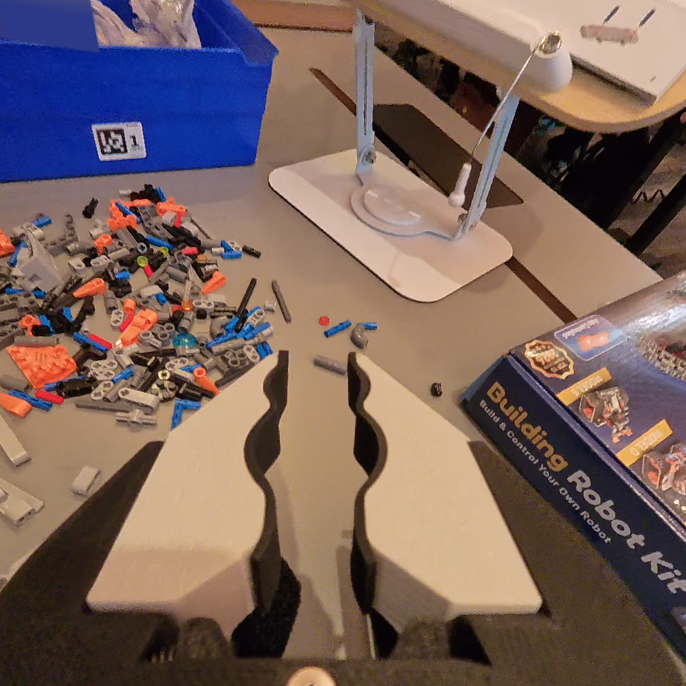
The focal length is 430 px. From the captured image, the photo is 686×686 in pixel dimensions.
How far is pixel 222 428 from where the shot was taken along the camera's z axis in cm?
9.3

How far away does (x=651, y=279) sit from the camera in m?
0.494

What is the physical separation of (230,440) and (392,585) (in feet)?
0.146

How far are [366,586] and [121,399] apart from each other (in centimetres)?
23.0

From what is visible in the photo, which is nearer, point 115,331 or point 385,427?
point 385,427

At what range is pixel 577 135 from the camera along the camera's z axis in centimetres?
228.6

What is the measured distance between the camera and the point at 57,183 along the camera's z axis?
38.4 centimetres

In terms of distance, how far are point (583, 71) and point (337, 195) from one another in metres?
0.231

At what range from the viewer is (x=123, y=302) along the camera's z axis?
1.001ft

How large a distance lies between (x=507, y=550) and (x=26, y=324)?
1.008 ft

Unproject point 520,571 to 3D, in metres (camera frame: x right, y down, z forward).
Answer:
(0.028, 0.036, 0.065)

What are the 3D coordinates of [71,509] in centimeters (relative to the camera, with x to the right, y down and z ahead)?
(-14.1, 8.7, 20.7)

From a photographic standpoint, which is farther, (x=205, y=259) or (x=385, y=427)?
(x=205, y=259)

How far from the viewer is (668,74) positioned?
266 millimetres

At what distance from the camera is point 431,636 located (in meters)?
0.054

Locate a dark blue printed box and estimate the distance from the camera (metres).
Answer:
(672, 468), 0.237 metres

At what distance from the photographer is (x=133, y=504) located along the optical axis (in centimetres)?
7.3
